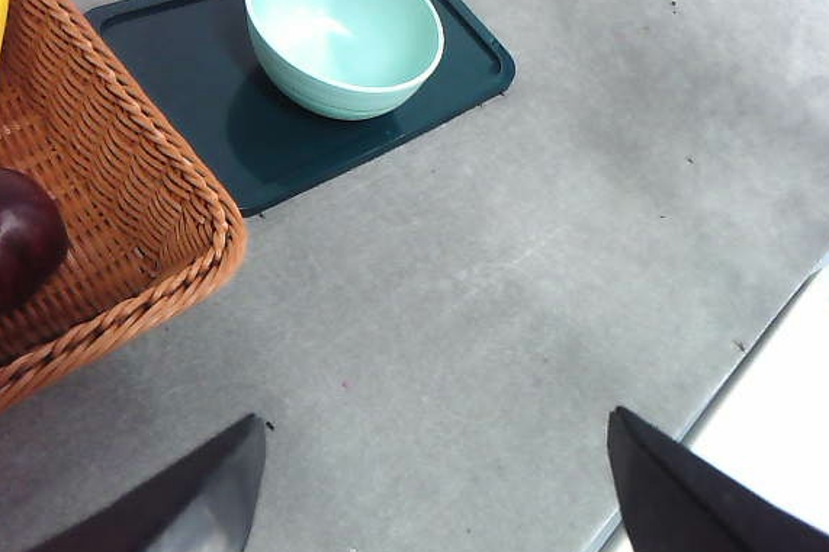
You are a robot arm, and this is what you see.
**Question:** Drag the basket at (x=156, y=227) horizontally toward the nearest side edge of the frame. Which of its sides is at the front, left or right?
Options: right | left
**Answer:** left

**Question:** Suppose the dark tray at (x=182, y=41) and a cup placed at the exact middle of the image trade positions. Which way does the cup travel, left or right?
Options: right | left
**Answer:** left

